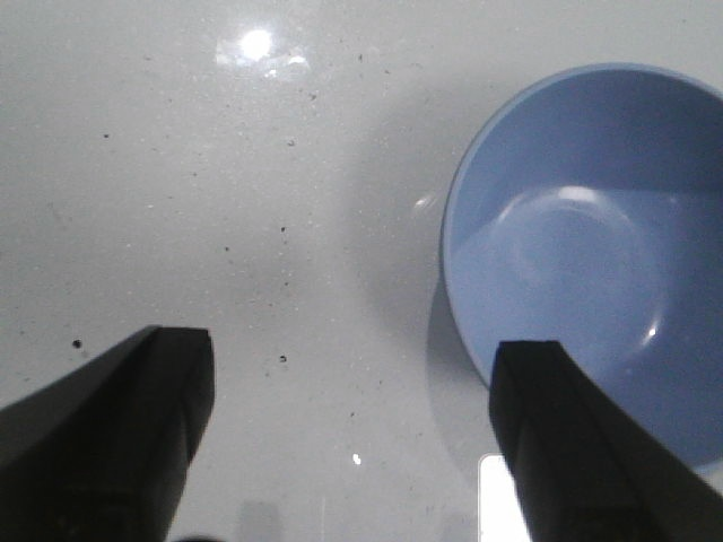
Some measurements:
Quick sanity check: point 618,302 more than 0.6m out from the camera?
no
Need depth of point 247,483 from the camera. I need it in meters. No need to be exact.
0.21m
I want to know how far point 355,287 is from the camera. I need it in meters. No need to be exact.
0.23m
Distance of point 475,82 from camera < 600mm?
yes
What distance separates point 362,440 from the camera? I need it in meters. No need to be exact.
0.22m
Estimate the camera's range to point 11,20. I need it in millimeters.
234mm
